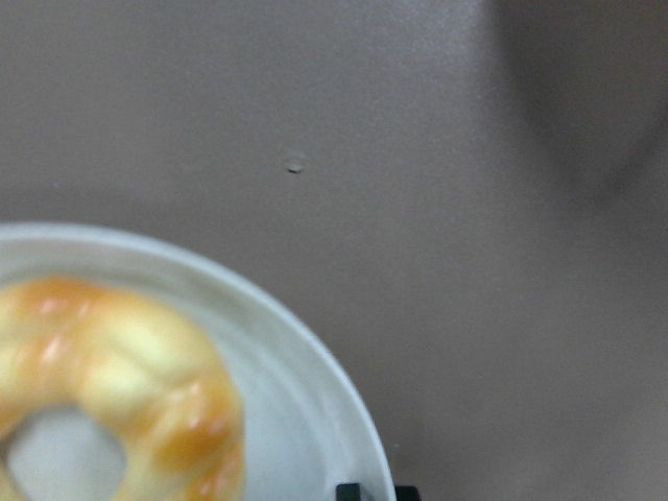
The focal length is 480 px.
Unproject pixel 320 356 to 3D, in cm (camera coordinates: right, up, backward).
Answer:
(-0.5, -3.4, -15.2)

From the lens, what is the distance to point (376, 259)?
15.0cm

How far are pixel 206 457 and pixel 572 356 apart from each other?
117 mm

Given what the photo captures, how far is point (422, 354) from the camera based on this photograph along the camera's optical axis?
0.15m

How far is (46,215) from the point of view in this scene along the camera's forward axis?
150 millimetres

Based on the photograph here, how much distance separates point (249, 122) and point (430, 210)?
0.202 ft

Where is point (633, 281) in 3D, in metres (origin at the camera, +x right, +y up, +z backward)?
(0.092, -0.010, -0.150)

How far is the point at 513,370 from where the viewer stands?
15.2cm

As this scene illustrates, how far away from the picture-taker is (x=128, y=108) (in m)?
0.15

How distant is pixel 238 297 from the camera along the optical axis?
0.15 m

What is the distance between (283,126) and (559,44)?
0.09 meters

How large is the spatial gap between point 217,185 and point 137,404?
69mm

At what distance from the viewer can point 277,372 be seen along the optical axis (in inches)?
6.01

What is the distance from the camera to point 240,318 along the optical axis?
0.15 metres

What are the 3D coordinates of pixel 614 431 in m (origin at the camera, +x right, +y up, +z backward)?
(0.088, -0.058, -0.152)

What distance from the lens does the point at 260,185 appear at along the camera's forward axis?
0.15 m

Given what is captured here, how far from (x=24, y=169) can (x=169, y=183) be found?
0.04 metres
